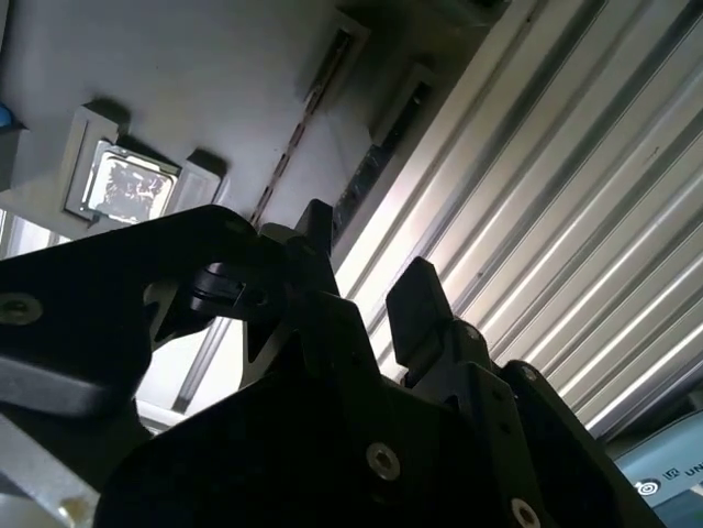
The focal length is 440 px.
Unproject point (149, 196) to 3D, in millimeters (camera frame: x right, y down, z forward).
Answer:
(-94, -32, 203)

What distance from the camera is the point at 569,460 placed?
0.089m

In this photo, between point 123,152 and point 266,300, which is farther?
point 123,152

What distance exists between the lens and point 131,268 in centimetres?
8.2

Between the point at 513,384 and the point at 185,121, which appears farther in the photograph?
the point at 185,121

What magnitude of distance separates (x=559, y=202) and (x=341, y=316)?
0.584 feet

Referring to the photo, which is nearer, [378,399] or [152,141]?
[378,399]

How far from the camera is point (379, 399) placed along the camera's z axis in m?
0.074

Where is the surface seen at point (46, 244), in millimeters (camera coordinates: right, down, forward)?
(-163, -10, 230)

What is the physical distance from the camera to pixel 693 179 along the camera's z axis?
219mm

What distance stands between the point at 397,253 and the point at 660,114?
0.465 ft

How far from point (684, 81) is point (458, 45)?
0.355 feet

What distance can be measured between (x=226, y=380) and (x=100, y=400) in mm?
224

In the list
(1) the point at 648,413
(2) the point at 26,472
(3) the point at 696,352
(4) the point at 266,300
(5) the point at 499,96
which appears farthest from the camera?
(1) the point at 648,413

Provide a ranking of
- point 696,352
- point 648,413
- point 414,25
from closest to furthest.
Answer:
point 414,25 < point 696,352 < point 648,413

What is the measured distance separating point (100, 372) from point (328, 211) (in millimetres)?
91

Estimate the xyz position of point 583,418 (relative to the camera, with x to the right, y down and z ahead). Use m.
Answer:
(0.162, 0.108, 0.299)

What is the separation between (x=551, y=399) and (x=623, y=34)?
0.562 ft

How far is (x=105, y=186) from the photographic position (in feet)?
0.643

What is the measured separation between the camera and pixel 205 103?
0.625ft

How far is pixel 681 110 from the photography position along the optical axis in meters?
0.202

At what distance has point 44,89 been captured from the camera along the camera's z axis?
0.609ft

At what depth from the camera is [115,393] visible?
6.3 centimetres
